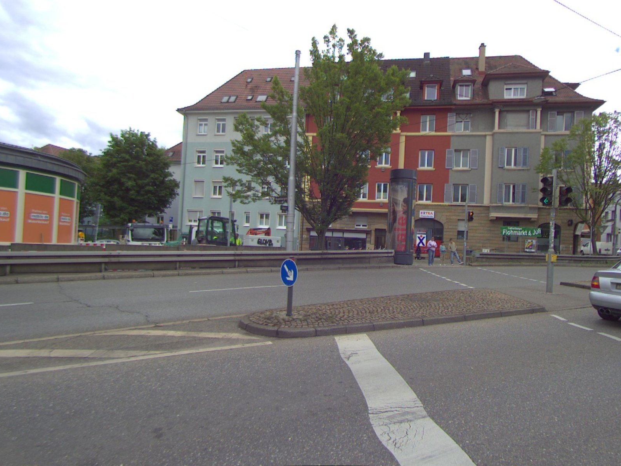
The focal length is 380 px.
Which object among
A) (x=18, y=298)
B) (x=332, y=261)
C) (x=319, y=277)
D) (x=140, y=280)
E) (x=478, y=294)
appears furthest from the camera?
(x=332, y=261)

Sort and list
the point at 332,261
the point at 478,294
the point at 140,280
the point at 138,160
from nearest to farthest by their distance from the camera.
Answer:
the point at 478,294 → the point at 140,280 → the point at 332,261 → the point at 138,160

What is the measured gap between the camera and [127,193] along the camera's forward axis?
43227 millimetres

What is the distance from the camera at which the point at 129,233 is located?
82.0 ft

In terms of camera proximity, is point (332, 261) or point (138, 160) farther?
point (138, 160)

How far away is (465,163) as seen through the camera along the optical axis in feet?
119

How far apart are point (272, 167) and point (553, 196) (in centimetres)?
1161

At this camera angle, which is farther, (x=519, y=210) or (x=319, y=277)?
(x=519, y=210)

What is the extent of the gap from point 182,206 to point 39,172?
101 ft

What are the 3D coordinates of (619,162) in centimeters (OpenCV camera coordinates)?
(2096, -460, 2491)

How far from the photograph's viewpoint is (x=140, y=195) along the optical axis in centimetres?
4323

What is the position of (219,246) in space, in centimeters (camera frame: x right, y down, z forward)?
(-321, 45, 1378)

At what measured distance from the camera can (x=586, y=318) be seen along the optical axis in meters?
6.96

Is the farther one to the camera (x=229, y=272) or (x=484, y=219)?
(x=484, y=219)

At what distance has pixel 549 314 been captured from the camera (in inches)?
280

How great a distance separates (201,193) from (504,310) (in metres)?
39.1

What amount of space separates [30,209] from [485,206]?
3423 cm

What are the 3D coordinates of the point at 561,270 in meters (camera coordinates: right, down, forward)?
(12.24, 1.75, 17.99)

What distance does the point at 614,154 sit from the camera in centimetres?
2821

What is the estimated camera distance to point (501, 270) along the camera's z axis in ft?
56.3

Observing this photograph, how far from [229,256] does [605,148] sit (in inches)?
1035

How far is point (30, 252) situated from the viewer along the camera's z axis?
10.5m

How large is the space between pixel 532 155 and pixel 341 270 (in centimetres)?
2814
